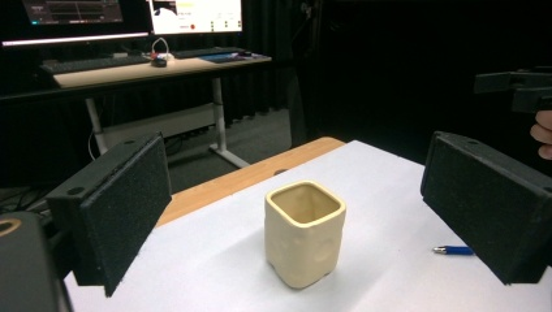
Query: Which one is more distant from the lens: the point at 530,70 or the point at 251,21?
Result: The point at 251,21 is the farther one.
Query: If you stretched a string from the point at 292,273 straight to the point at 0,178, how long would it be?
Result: It's about 1.91m.
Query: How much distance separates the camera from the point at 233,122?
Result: About 2.65m from the camera.
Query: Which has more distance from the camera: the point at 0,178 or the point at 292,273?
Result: My answer is the point at 0,178.
